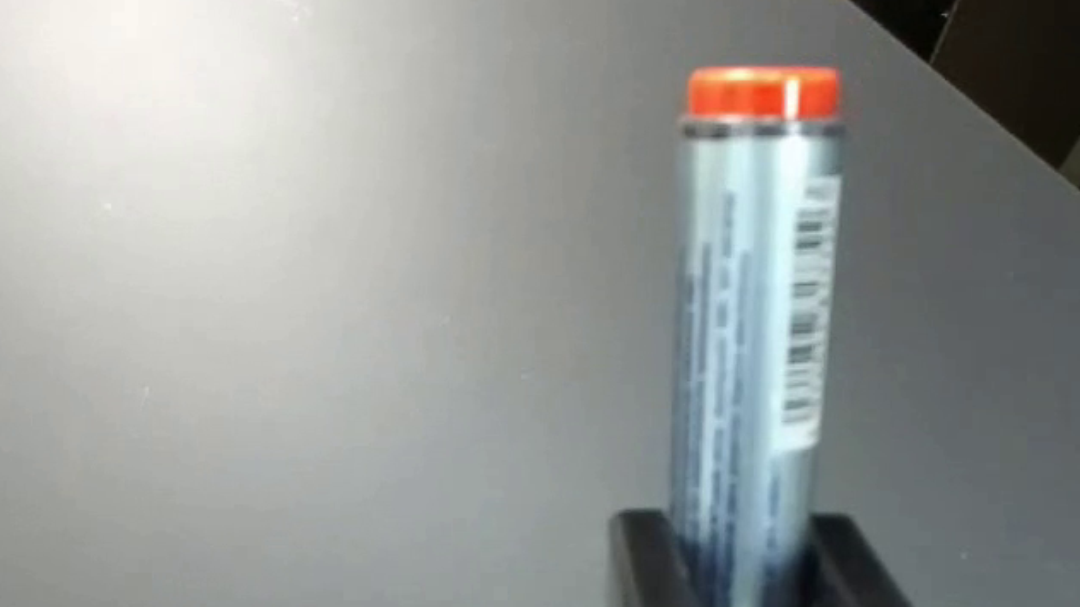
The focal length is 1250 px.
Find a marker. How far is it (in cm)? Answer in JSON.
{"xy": [756, 347], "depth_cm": 14.9}
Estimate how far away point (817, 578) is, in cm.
15.7
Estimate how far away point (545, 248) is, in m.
0.364
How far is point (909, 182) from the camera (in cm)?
37.5
